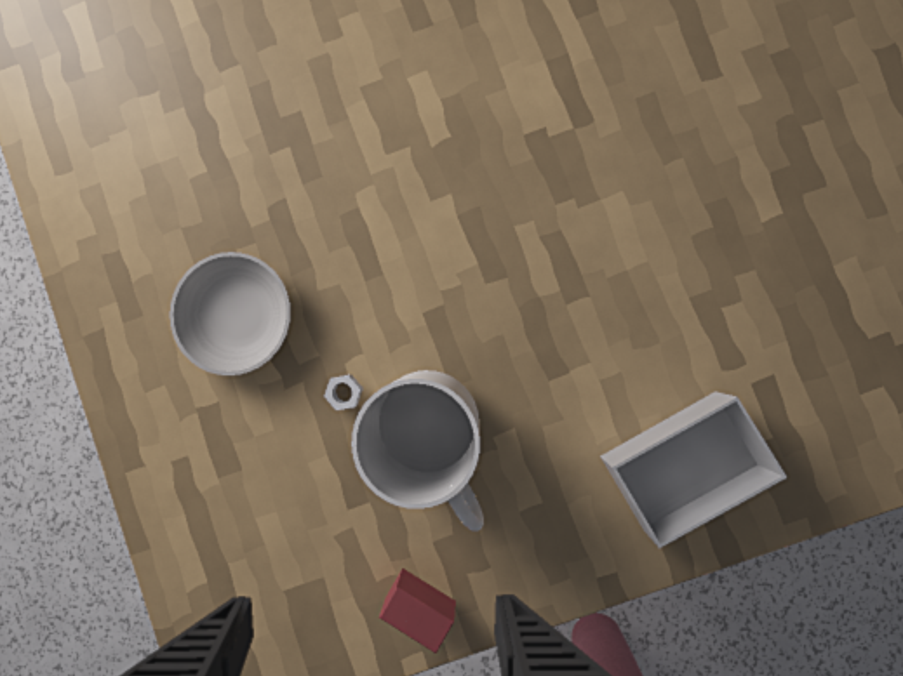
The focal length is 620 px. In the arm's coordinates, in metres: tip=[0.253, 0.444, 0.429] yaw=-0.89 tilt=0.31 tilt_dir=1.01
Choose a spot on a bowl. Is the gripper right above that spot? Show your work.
Bowl: pixel (230, 313)
Spot straight below the gripper: (445, 423)
Offset right in the image ≈ -0.180 m
Offset up in the image ≈ 0.088 m
Image right, in the arm's axes = (cos(yaw), sin(yaw)) = (cos(-0.89), sin(-0.89)) = (0.629, -0.777)
Image up, in the arm's axes = (-sin(yaw), cos(yaw)) = (0.777, 0.629)
Move = offset right × image right + offset up × image up = -0.180 × (0.629, -0.777) + 0.088 × (0.777, 0.629) = (-0.045, 0.195) m
Goal = tip + move = (0.253, 0.444) + (-0.045, 0.195) = (0.208, 0.639) m
Length of the move = √((-0.045)² + 0.195²) = 0.200 m
Lined up (within 0.02 m)? 0.200 ≥ 0.02, so no
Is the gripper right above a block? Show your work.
Block: pixel (418, 610)
Spot straight below the gripper: (445, 423)
Offset right in the image ≈ -0.017 m
Offset up in the image ≈ -0.133 m
Image right, in the arm's axes = (cos(yaw), sin(yaw)) = (cos(-0.89), sin(-0.89)) = (0.629, -0.777)
Image up, in the arm's axes = (-sin(yaw), cos(yaw)) = (0.777, 0.629)
Move = offset right × image right + offset up × image up = -0.017 × (0.629, -0.777) + (-0.133) × (0.777, 0.629) = (-0.114, -0.070) m
Goal = tip + move = (0.253, 0.444) + (-0.114, -0.070) = (0.139, 0.374) m
Length of the move = √((-0.114)² + (-0.070)²) = 0.134 m
Lined up (within 0.02 m)? 0.134 ≥ 0.02, so no
